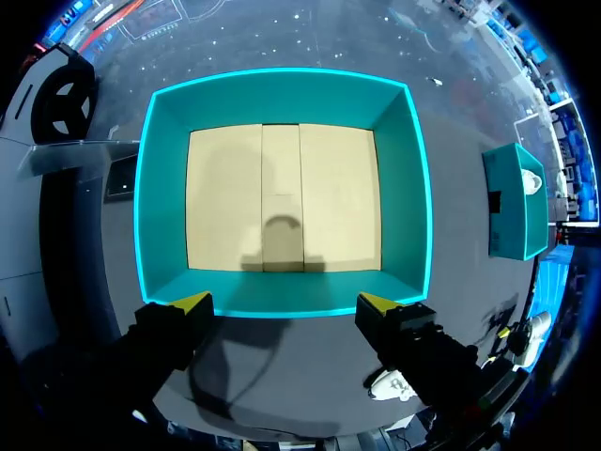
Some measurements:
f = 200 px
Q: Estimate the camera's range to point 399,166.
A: around 0.263 m
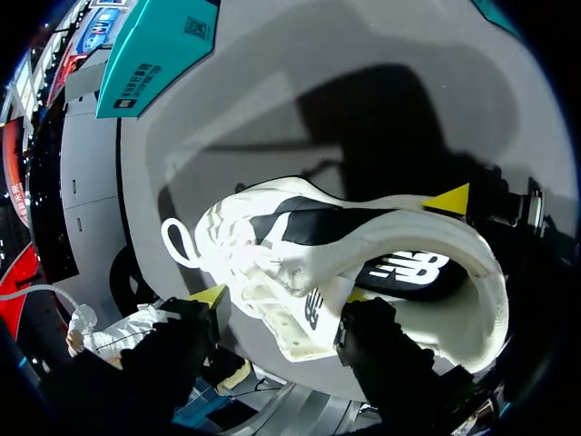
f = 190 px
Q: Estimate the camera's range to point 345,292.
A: around 0.079 m
